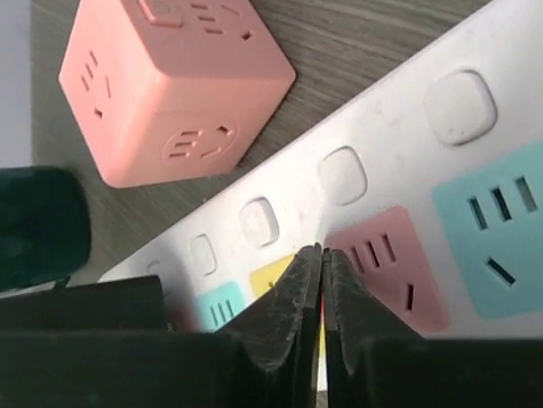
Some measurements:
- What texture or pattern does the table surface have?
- It has a grey-brown, streaky wood-grain pattern.
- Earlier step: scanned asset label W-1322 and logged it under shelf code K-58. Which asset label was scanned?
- The scanned asset label was W-1322.
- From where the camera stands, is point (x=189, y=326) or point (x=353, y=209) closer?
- When point (x=189, y=326) and point (x=353, y=209) are compared by distance to the camera, the closer is point (x=353, y=209).
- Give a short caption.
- Gripper over colourful power sockets
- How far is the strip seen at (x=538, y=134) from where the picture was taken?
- In camera coordinates, the strip seen at (x=538, y=134) has a depth of 4 inches.
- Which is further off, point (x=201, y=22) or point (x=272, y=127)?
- For point (x=201, y=22) versus point (x=272, y=127), the deeper object is point (x=272, y=127).
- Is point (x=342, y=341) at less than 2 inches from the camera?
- no
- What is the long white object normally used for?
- It is normally used to plug several electrical devices into one power supply.
